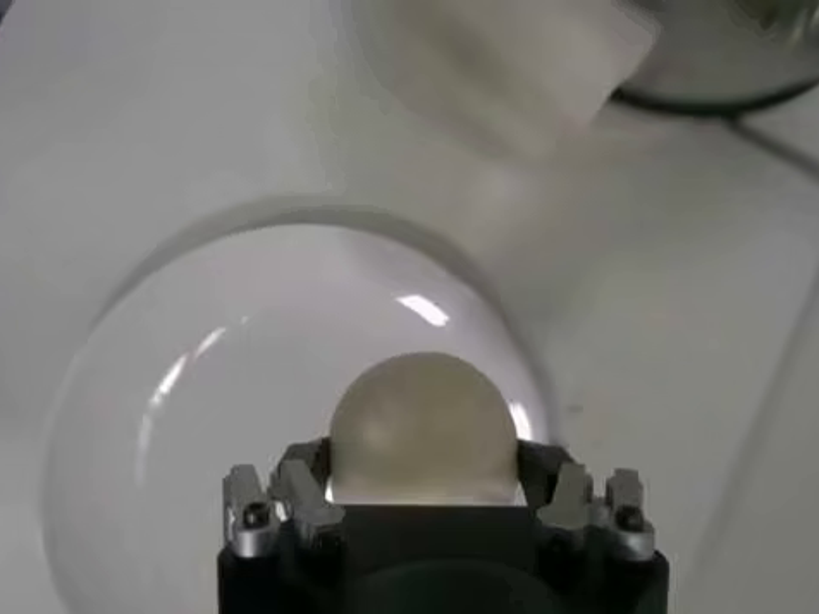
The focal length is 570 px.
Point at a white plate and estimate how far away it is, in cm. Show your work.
Location: (221, 362)
Edge pixels: (45, 531), (468, 287)
Size in the image = √((468 - 45)² + (531 - 287)²) = 488 px
Actual size ≈ 29.9 cm
Depth = focal length · actual size / size in the image = 570 · 29.9 / 488 = 34.9 cm
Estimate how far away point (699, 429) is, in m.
0.440
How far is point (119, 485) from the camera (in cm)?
34.6
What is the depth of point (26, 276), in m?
0.341
